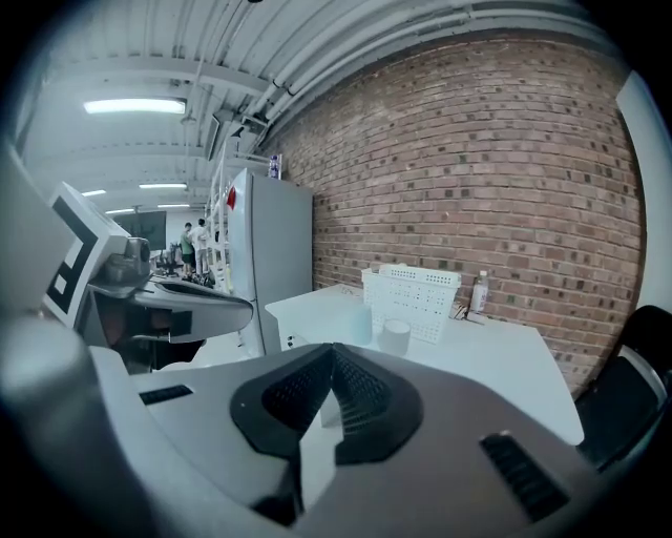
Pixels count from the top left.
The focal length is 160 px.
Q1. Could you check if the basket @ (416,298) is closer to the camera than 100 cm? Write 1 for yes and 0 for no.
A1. 1

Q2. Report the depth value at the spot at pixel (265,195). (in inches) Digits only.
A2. 37.1

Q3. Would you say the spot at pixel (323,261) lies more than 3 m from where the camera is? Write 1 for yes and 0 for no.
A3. 0

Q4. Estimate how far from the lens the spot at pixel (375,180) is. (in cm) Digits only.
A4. 90.3

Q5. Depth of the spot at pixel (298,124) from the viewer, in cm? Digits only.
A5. 135.5

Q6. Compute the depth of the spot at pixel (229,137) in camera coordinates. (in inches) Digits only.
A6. 48.0

